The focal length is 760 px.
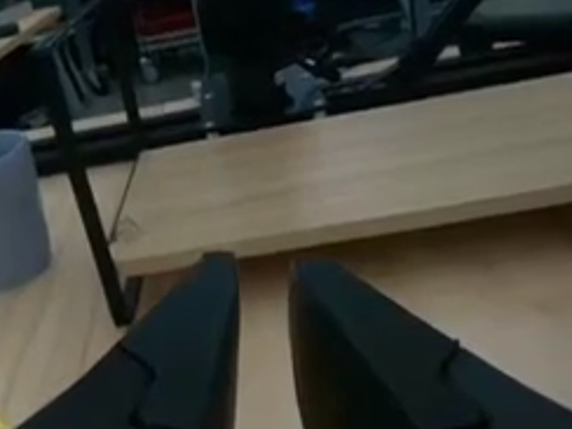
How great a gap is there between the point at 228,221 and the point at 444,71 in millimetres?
360

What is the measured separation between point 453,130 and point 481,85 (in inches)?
6.87

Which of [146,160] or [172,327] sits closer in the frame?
[172,327]

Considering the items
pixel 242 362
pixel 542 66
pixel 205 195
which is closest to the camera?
pixel 242 362

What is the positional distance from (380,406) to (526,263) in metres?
0.433

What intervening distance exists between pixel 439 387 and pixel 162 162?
0.553m

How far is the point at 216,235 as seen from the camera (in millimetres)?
474

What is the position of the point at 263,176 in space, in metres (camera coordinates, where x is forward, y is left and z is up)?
(0.549, 0.017, 0.028)

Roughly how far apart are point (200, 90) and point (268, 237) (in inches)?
11.89

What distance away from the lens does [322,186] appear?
0.521 m

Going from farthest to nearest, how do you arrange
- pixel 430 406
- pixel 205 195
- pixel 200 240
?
pixel 205 195 > pixel 200 240 > pixel 430 406

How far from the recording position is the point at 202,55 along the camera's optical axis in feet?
2.301

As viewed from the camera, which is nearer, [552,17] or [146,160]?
[146,160]

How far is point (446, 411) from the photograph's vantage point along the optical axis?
6.5cm

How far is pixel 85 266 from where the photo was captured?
56.7 cm

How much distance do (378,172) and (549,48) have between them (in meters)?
0.331

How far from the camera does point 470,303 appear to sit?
455 mm

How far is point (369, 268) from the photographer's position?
50.7 centimetres

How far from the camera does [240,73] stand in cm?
70.5

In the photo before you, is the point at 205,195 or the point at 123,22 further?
the point at 123,22

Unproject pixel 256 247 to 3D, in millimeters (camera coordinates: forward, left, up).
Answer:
(465, 19, -19)

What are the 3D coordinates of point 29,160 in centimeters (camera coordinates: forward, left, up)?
(54.8, 19.1, 4.0)

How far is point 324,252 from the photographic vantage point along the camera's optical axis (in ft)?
1.739
